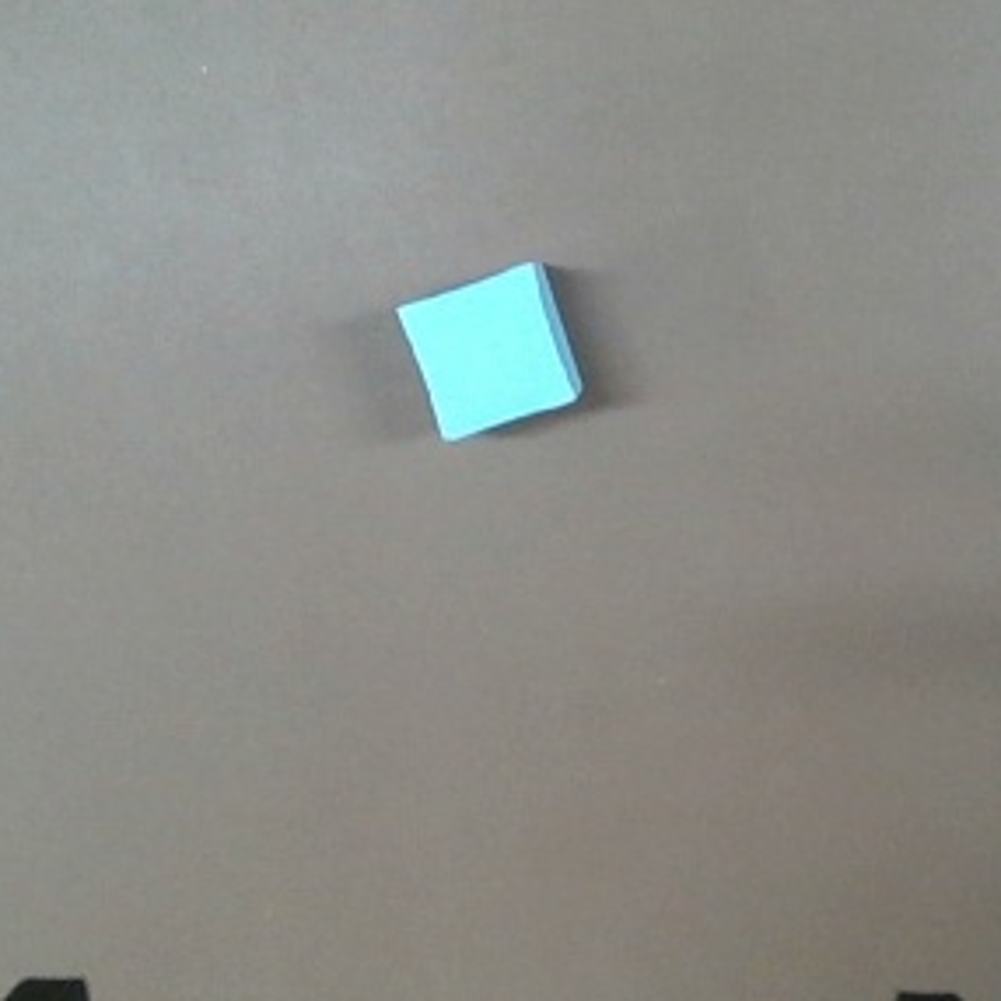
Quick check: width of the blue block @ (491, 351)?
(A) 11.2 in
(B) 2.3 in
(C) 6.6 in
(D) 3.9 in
(B)
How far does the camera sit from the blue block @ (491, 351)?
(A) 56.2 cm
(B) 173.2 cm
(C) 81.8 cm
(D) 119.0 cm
(A)
